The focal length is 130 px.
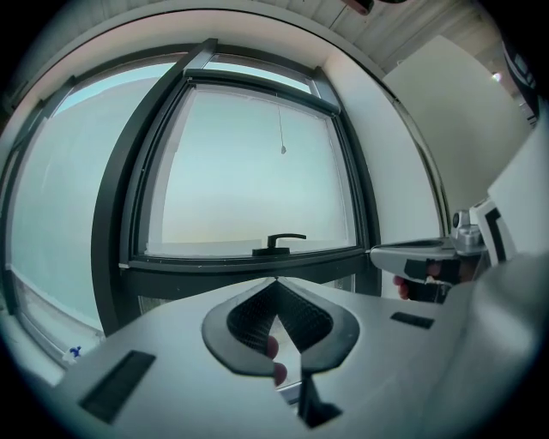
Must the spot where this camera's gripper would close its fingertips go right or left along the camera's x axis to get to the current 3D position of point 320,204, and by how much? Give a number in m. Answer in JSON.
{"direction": "right", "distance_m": 0.183}

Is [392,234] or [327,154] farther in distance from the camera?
[327,154]

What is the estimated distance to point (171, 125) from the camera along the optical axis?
1.140ft

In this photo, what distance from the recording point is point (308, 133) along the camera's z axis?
0.597m

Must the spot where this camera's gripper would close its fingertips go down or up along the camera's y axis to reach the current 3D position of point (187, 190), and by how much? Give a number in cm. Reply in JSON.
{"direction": "up", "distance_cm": 13.9}

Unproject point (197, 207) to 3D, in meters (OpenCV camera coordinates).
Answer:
(-0.237, -0.030, 0.365)

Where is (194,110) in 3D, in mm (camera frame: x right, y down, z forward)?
(-349, -467, 410)

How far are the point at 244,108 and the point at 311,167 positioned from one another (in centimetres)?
42.7

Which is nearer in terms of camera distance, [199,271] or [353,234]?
[199,271]

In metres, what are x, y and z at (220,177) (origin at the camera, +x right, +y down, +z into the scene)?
(-0.183, -0.133, 0.405)

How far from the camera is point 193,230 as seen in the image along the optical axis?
1.145 ft

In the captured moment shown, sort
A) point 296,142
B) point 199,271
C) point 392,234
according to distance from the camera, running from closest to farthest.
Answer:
1. point 199,271
2. point 392,234
3. point 296,142

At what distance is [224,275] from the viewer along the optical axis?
0.301 meters

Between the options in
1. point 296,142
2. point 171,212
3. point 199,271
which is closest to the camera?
point 199,271

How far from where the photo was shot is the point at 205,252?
349 mm

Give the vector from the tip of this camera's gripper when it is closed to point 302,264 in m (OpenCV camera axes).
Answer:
(0.075, 0.088, 0.262)

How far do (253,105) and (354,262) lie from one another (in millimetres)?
856

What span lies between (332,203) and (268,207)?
300 mm

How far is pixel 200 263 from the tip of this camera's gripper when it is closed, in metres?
0.272

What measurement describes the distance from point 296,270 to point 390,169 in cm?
56.3

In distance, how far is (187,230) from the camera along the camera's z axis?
343mm

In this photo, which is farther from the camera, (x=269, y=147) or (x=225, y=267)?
(x=269, y=147)

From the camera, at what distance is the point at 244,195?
422 mm

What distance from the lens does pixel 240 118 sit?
478 millimetres

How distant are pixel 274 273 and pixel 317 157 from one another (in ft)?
1.801

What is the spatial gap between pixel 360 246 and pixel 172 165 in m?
0.780

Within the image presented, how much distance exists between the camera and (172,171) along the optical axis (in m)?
0.353
